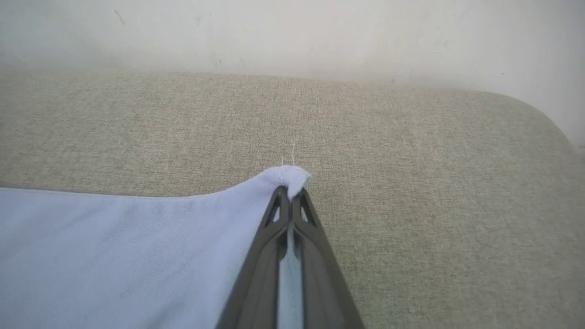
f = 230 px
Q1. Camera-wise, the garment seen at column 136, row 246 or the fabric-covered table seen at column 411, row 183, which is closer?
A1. The garment is closest.

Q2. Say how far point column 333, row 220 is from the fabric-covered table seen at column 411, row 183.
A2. Roughly 73 mm.

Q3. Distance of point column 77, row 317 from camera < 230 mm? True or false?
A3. True

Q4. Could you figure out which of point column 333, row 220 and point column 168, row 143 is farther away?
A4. Point column 168, row 143, I'd say.

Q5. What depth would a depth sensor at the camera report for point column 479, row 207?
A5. Estimated at 173 mm.

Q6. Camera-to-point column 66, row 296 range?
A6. Maybe 125 mm.

